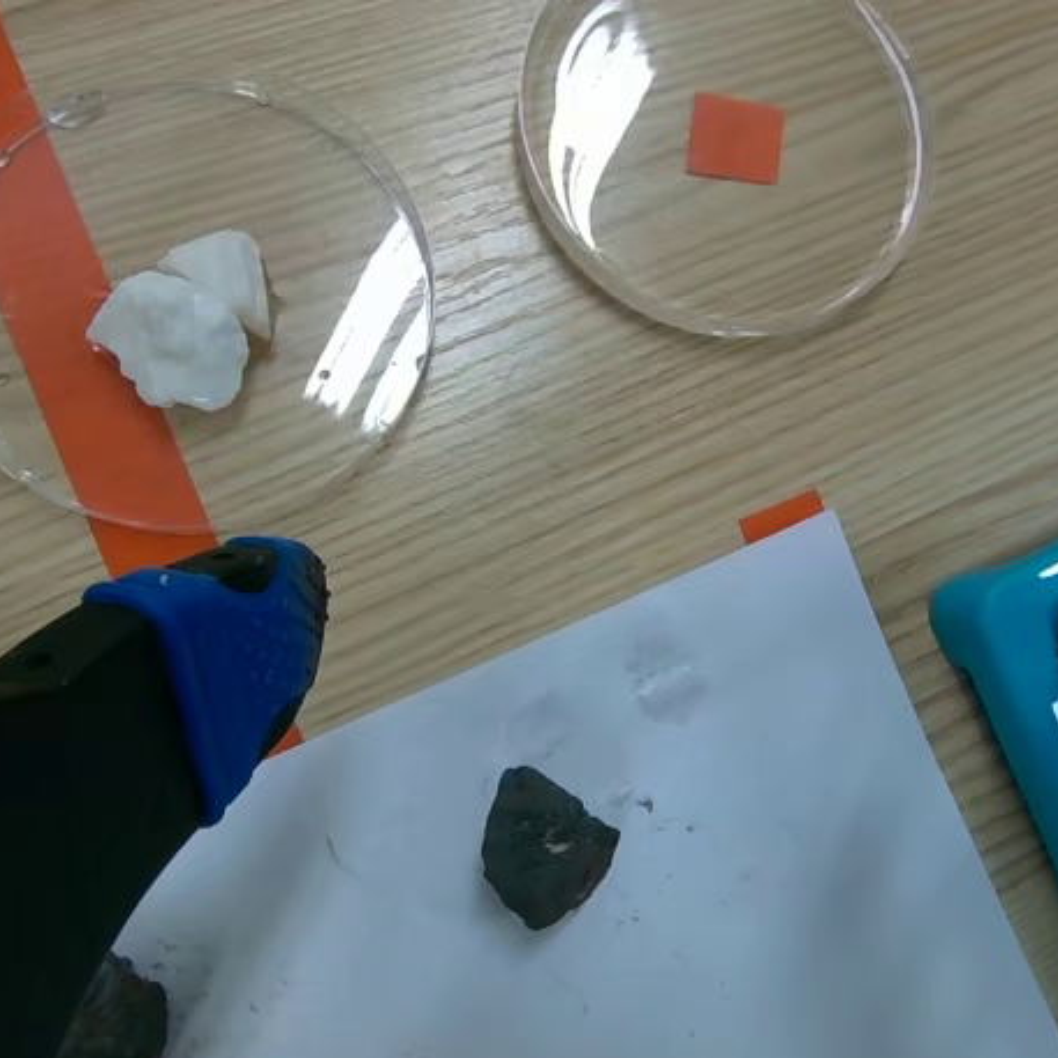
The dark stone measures 1.0 inches across.
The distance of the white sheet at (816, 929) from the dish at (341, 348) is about 6.0 inches.
